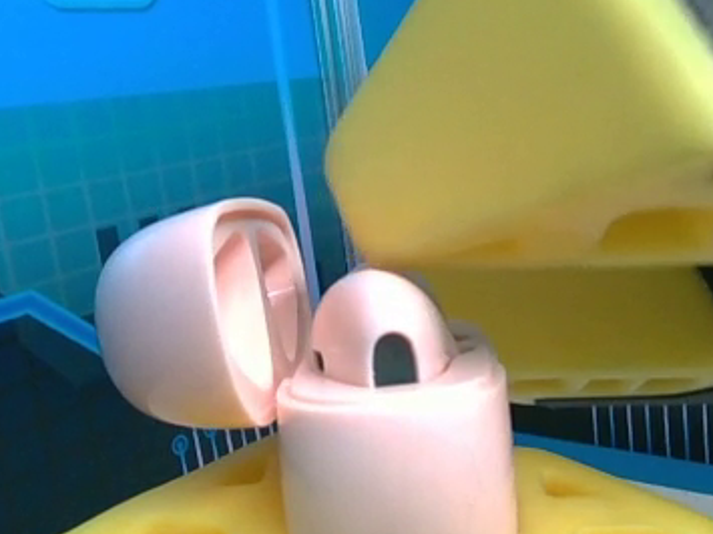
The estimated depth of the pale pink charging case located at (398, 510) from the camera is 2.4 inches.
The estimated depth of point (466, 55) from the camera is 2.6 inches.
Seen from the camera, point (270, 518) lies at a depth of 2.9 inches.
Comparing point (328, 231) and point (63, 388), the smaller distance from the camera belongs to point (63, 388).
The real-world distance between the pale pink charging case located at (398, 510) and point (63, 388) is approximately 24.8 inches.
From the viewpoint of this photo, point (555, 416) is 32.5 inches away.
